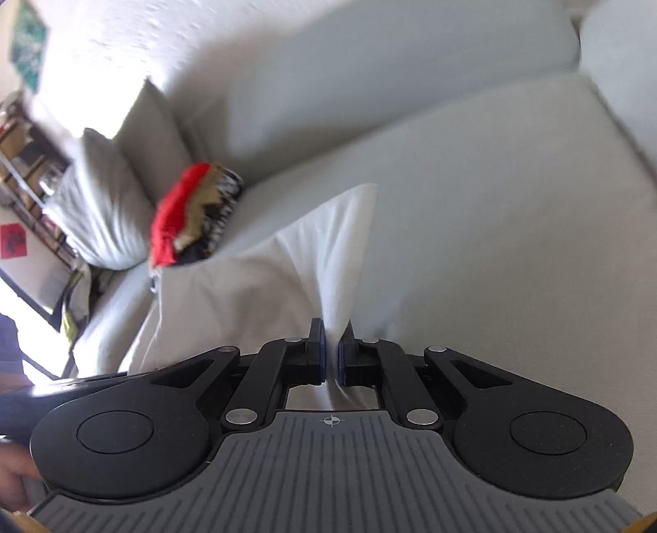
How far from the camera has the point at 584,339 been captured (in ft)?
0.38

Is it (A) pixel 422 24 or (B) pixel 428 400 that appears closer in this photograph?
(B) pixel 428 400

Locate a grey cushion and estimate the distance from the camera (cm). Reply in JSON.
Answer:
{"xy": [107, 205], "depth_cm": 69.8}

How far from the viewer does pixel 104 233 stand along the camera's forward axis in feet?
2.66

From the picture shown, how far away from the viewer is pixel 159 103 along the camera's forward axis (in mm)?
660

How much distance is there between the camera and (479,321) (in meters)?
0.17

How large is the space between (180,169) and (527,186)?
79.4 cm

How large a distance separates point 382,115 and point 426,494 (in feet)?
1.76

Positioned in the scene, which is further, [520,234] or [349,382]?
[520,234]

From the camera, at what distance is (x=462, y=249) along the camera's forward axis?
0.22m

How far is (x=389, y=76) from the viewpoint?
1.449 feet

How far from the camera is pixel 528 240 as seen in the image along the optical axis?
0.19 metres

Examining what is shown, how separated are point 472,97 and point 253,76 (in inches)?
18.13

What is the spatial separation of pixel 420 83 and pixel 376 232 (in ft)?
1.01

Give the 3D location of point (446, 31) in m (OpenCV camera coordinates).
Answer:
(0.174, -0.361, 0.357)

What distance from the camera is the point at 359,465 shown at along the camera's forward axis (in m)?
0.04

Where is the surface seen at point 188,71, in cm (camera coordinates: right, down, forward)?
(-43.0, -55.0, 68.7)

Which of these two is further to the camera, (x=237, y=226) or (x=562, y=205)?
(x=237, y=226)
